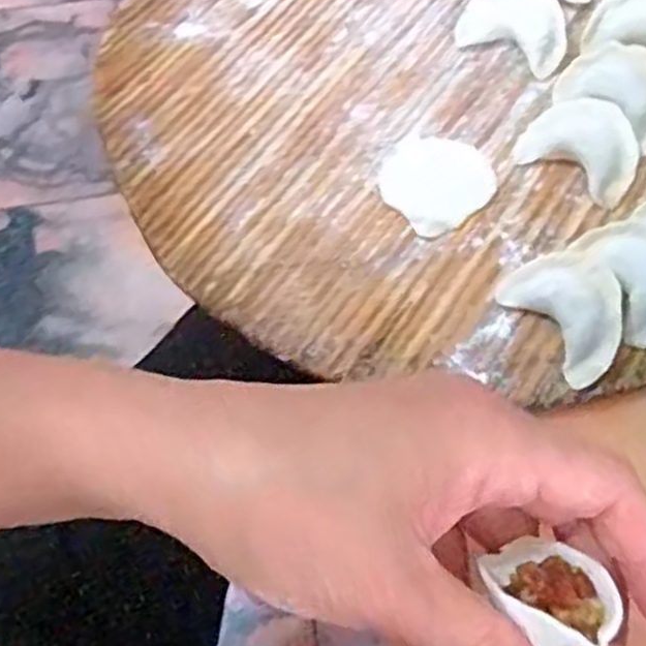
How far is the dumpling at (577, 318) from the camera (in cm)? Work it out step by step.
Opposite edges: (518, 268), (607, 371)
Physical size ≈ 5.9 cm
Size in pixels = √((607 - 518)² + (371 - 268)²) = 136 px
Focal length ≈ 820 px
Depth = focal length × physical size / size in pixels = 820 × 5.9 / 136 = 35.6 cm
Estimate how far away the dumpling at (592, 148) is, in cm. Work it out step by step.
Opposite edges: (528, 125), (634, 178)
Physical size ≈ 5.7 cm
Size in pixels = √((634 - 528)² + (178 - 125)²) = 119 px
Depth = focal length × physical size / size in pixels = 820 × 5.7 / 119 = 39.3 cm
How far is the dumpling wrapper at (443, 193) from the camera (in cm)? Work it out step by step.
Opposite edges: (399, 142), (474, 214)
Physical size ≈ 4.9 cm
Size in pixels = √((474 - 399)² + (214 - 142)²) = 104 px
Depth = focal length × physical size / size in pixels = 820 × 4.9 / 104 = 38.6 cm
